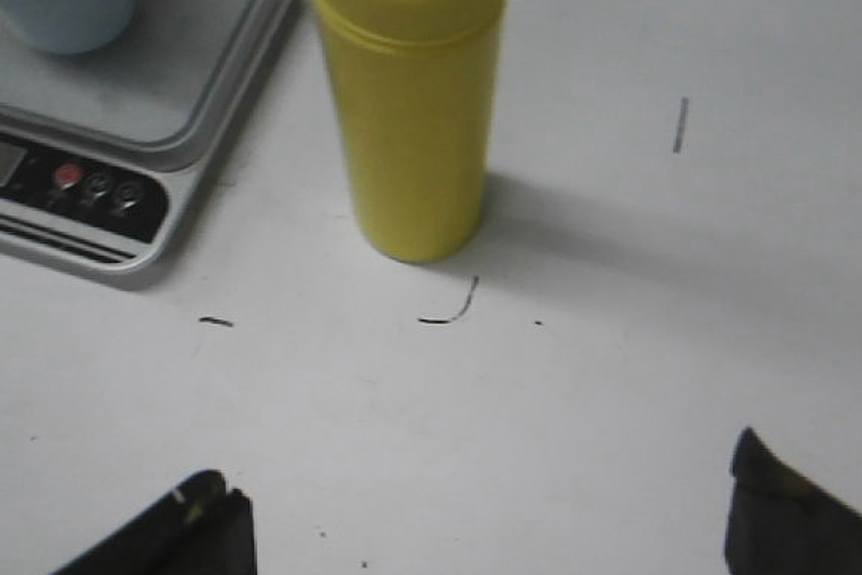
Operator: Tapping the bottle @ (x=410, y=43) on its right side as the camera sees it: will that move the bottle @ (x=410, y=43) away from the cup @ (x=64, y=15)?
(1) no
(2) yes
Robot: 1
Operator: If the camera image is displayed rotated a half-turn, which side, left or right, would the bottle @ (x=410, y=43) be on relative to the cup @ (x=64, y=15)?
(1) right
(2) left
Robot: 2
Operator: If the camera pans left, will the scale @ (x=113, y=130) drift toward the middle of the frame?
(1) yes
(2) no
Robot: 1
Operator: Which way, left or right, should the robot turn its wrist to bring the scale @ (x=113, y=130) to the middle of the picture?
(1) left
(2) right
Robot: 1
